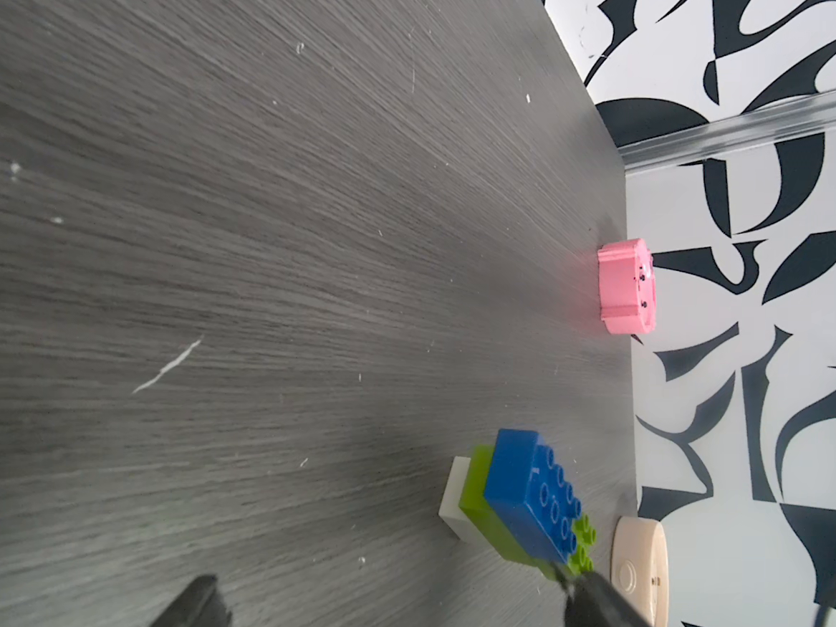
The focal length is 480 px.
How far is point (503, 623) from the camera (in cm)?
29.9
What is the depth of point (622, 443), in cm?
60.3
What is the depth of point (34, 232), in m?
0.111
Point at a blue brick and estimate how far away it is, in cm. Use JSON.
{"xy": [530, 497], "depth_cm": 19.7}
